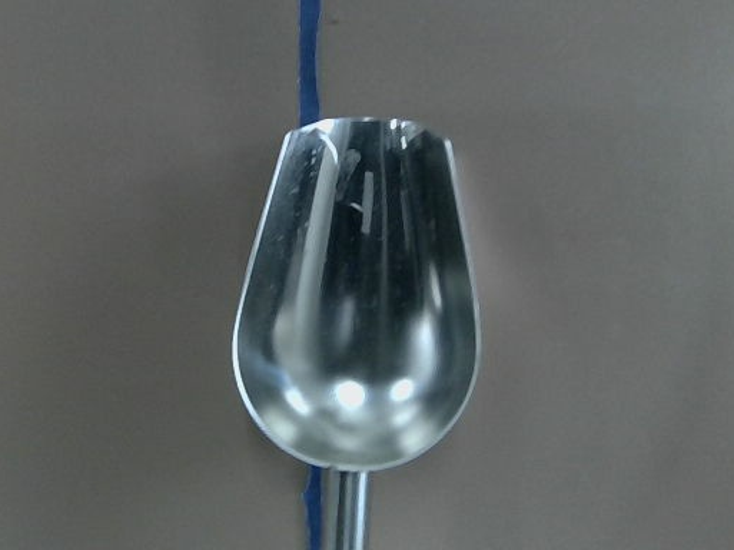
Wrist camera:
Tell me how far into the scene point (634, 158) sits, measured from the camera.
Approximately 11.4 in.
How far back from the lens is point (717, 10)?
Approximately 11.2 in.
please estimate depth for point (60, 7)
Approximately 12.1 in.
